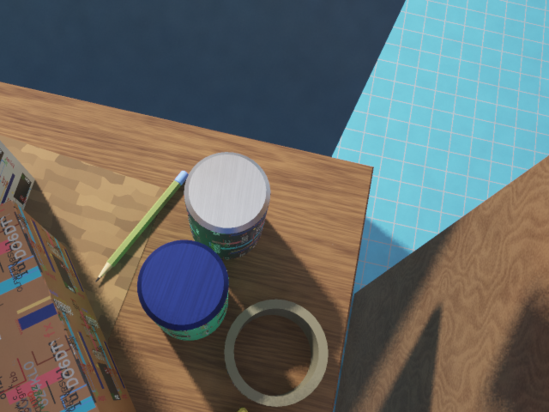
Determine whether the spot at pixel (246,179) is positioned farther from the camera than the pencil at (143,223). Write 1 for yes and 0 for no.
0
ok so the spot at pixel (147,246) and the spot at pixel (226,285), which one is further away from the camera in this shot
the spot at pixel (147,246)
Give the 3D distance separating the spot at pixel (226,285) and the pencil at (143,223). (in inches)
about 6in
